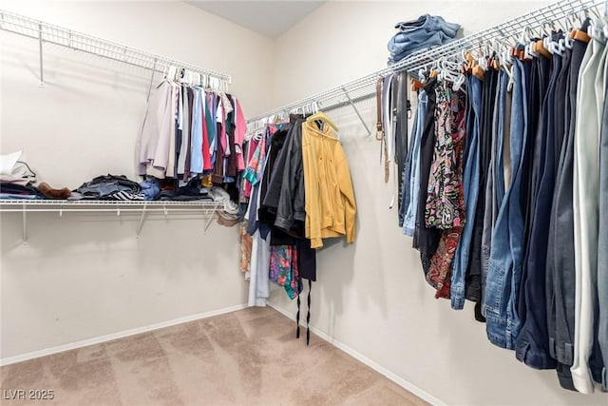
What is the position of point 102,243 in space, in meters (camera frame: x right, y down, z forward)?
(-1.48, 0.30, 2.20)

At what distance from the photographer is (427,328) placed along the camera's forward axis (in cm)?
165

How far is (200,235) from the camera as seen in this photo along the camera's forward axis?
2646 millimetres

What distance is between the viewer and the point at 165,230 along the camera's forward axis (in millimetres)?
2467

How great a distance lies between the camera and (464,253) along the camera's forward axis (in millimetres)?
1049

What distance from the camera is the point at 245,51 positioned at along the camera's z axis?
2891 millimetres

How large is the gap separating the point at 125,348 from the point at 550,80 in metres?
2.70

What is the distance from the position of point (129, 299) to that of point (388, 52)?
2.56 m

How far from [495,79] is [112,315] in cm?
272

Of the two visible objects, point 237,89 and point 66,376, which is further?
point 237,89

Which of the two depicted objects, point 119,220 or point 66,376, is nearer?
point 66,376

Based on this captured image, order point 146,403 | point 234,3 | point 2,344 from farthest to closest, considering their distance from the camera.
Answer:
1. point 234,3
2. point 2,344
3. point 146,403

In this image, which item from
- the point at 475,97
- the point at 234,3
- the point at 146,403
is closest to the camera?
the point at 475,97

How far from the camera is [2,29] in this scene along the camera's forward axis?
1812 mm

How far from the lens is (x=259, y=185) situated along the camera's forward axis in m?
2.07

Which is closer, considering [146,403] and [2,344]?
[146,403]

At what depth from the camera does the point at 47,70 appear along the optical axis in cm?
197

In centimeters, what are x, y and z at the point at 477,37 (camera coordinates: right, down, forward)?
(64, -61, 110)

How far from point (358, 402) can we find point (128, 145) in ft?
7.61

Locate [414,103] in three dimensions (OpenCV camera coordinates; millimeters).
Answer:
(625, -563, 1687)

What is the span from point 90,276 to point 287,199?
1.57 m

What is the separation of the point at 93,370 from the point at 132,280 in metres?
0.64

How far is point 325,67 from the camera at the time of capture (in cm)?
239
